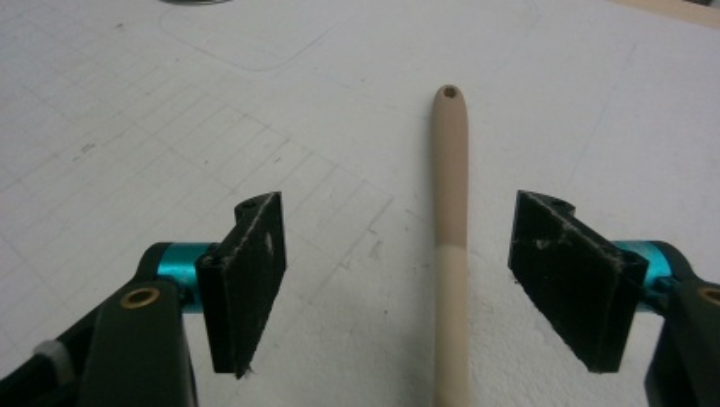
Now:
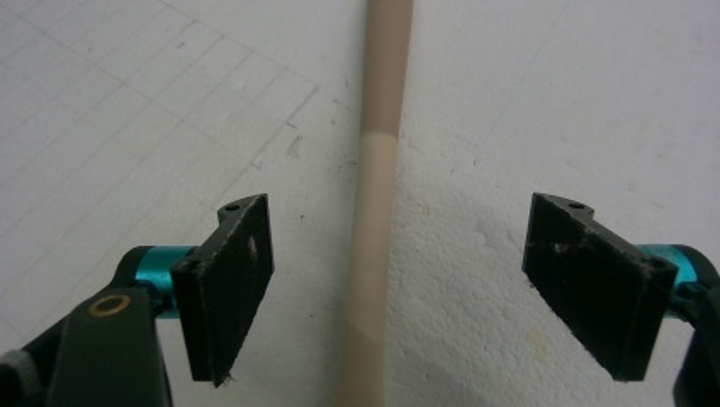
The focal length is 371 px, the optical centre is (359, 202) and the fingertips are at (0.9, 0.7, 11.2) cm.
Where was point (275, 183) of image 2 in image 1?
[362, 282]
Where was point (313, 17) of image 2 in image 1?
[384, 138]
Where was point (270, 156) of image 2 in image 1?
[356, 258]
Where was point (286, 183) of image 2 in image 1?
[370, 282]
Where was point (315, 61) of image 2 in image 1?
[388, 176]
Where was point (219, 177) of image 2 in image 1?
[315, 275]
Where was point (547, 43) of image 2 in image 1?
[581, 163]
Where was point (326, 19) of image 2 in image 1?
[396, 140]
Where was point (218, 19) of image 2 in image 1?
[307, 138]
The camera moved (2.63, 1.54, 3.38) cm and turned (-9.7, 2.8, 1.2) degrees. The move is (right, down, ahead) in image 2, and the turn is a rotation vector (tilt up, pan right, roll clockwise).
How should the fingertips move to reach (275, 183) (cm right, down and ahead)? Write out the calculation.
In image 1: (362, 282)
Lens distortion: small
Without the rotation = (362, 282) rotated by (9.7, -2.8, -1.2) degrees = (345, 218)
Disparity in x = 345 - 275 = 70 px
Pixels from centre = 345 - 359 = -14 px
Depth = (focal length * move right - pixels from centre * move ahead) / disparity = (371 * 2.63 - (-14) * 3.38) / 70 = (975.73 - (-47.32)) / 70 = 1023.05 / 70 = 14.6 cm
Right of the camera = (x - centre x) * depth / focal length = (275 - 359) * 14.6 / 371 = -3.3 cm
Down from the camera = (y - centre y) * depth / focal length = (183 - 202) * 14.6 / 371 = -0.7 cm
Offset = (right, down, depth) - fingertips = (-3.3, -0.7, 14.6) - (0.9, 0.7, 11.2) = (-4.2, -1.4, 3.4) cm
Between the fingers? no
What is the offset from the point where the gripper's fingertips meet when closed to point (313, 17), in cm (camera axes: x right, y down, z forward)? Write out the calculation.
In image 1: (384, 138)
Lens distortion: small
Without the rotation = (384, 138) rotated by (9.7, -2.8, -1.2) degrees = (364, 71)
Disparity in y = 71 - 17 = 54 px
Pixels from centre = 71 - 202 = -131 px
Depth = (focal length * move down - pixels from centre * move ahead) / disparity = (371 * 1.54 - (-131) * 3.38) / 54 = (571.34 - (-442.78)) / 54 = 1014.12 / 54 = 18.8 cm
Right of the camera = (x - centre x) * depth / focal length = (313 - 359) * 18.8 / 371 = -2.3 cm
Down from the camera = (y - centre y) * depth / focal length = (17 - 202) * 18.8 / 371 = -9.4 cm
Offset = (right, down, depth) - fingertips = (-2.3, -9.4, 18.8) - (0.9, 0.7, 11.2) = (-3.2, -10.1, 7.6) cm
Between the fingers? no
